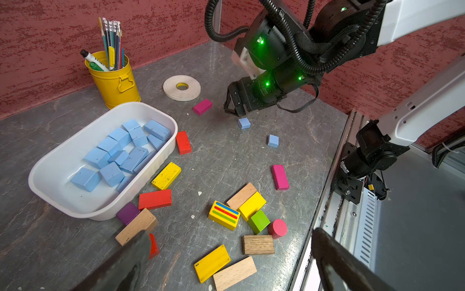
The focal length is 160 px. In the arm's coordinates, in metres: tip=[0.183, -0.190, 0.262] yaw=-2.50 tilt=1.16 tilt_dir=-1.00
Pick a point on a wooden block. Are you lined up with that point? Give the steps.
Wooden block: pixel (144, 222)
Spot straight below the gripper: (209, 269)
Error right in the image ~ -0.120 m
Error up in the image ~ 0.063 m
Image right, in the arm's axes = (cos(yaw), sin(yaw)) = (cos(-2.50), sin(-2.50)) = (-0.801, -0.598)
Image up, in the arm's axes = (-sin(yaw), cos(yaw)) = (0.598, -0.801)
Move = error right * image right + error up * image up = -0.120 * (-0.801, -0.598) + 0.063 * (0.598, -0.801) = (0.134, 0.021) m
New position = tip + move = (0.183, -0.190) + (0.134, 0.021) = (0.317, -0.169) m
Length of the move = sqrt(0.134**2 + 0.021**2) = 0.136 m
Lined up (within 0.02 m)? 0.136 >= 0.02, so no
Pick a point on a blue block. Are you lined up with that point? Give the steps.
Blue block: pixel (86, 180)
Spot straight below the gripper: (209, 269)
Error right in the image ~ -0.246 m
Error up in the image ~ 0.129 m
Image right, in the arm's axes = (cos(yaw), sin(yaw)) = (cos(-2.50), sin(-2.50)) = (-0.801, -0.598)
Image up, in the arm's axes = (-sin(yaw), cos(yaw)) = (0.598, -0.801)
Move = error right * image right + error up * image up = -0.246 * (-0.801, -0.598) + 0.129 * (0.598, -0.801) = (0.274, 0.044) m
New position = tip + move = (0.183, -0.190) + (0.274, 0.044) = (0.457, -0.146) m
Length of the move = sqrt(0.274**2 + 0.044**2) = 0.278 m
Lined up (within 0.02 m)? 0.278 >= 0.02, so no
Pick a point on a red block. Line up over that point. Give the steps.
Red block: pixel (157, 199)
Spot straight below the gripper: (209, 269)
Error right in the image ~ -0.112 m
Error up in the image ~ 0.109 m
Image right, in the arm's axes = (cos(yaw), sin(yaw)) = (cos(-2.50), sin(-2.50)) = (-0.801, -0.598)
Image up, in the arm's axes = (-sin(yaw), cos(yaw)) = (0.598, -0.801)
Move = error right * image right + error up * image up = -0.112 * (-0.801, -0.598) + 0.109 * (0.598, -0.801) = (0.155, -0.020) m
New position = tip + move = (0.183, -0.190) + (0.155, -0.020) = (0.338, -0.210) m
Length of the move = sqrt(0.155**2 + (-0.020)**2) = 0.156 m
Lined up to begin with (within 0.02 m)? 0.156 >= 0.02, so no
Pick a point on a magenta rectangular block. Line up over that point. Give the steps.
Magenta rectangular block: pixel (281, 183)
Spot straight below the gripper: (209, 269)
Error right in the image ~ 0.164 m
Error up in the image ~ 0.162 m
Image right, in the arm's axes = (cos(yaw), sin(yaw)) = (cos(-2.50), sin(-2.50)) = (-0.801, -0.598)
Image up, in the arm's axes = (-sin(yaw), cos(yaw)) = (0.598, -0.801)
Move = error right * image right + error up * image up = 0.164 * (-0.801, -0.598) + 0.162 * (0.598, -0.801) = (-0.034, -0.228) m
New position = tip + move = (0.183, -0.190) + (-0.034, -0.228) = (0.149, -0.418) m
Length of the move = sqrt((-0.034)**2 + (-0.228)**2) = 0.231 m
Lined up to begin with (within 0.02 m)? 0.231 >= 0.02, so no
